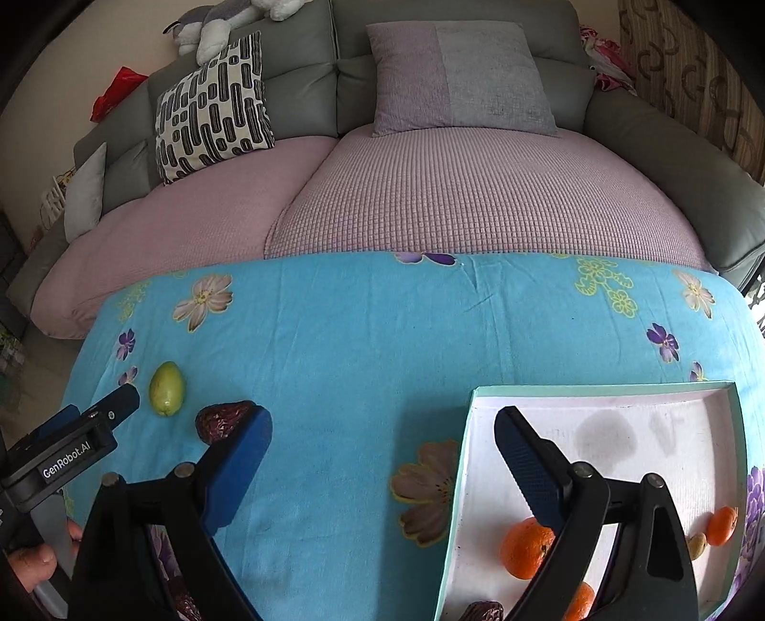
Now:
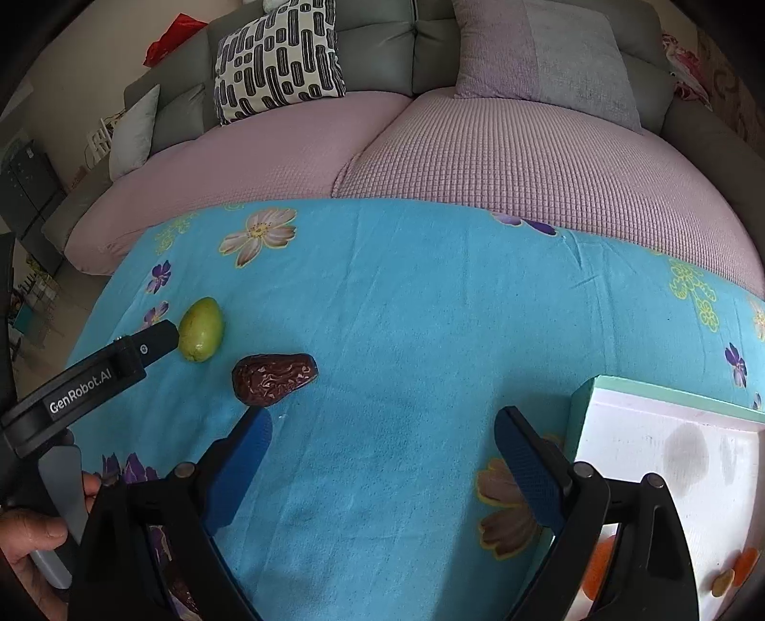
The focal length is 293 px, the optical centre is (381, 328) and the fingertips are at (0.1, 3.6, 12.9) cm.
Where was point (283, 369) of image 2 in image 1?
[232, 413]
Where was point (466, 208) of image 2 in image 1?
[371, 253]
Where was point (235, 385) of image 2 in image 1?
[199, 431]
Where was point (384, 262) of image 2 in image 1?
[303, 316]
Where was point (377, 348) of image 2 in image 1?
[302, 389]
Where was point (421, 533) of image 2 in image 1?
[353, 530]
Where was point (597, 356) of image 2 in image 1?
[493, 368]
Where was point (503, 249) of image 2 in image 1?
[403, 287]
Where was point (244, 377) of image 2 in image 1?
[203, 423]
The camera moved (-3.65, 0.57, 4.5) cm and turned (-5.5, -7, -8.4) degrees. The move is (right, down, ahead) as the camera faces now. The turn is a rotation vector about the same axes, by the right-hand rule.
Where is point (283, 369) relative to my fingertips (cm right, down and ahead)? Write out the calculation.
Match in image 1: (232, 413)
Lens distortion: too large to triangulate
Depth ≈ 16.7 cm
Right of the camera ≈ -5.8 cm
Down from the camera ≈ 2.4 cm
From the fingertips = (right, down, depth) − fingertips = (-5.8, 2.4, 16.7) − (0.1, 3.6, 12.9) = (-5.9, -1.2, 3.8) cm
Between the fingers? no
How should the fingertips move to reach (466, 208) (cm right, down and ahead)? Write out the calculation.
Match in image 1: (371, 253)
Lens distortion: too large to triangulate
Depth ≈ 24.0 cm
Right of the camera ≈ 7.7 cm
Down from the camera ≈ -10.9 cm
From the fingertips = (right, down, depth) − fingertips = (7.7, -10.9, 24.0) − (0.1, 3.6, 12.9) = (7.6, -14.5, 11.1) cm
Between the fingers? no
